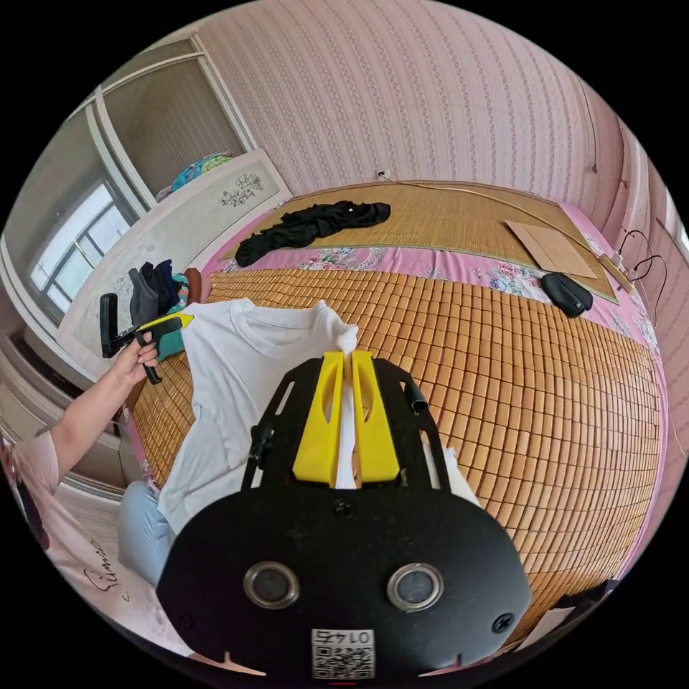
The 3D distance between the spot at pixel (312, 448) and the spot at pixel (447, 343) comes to 33.6 centimetres.
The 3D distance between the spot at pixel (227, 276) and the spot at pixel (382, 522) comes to 97.6 centimetres.
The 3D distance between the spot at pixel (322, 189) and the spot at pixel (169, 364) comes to 142.8 centimetres.
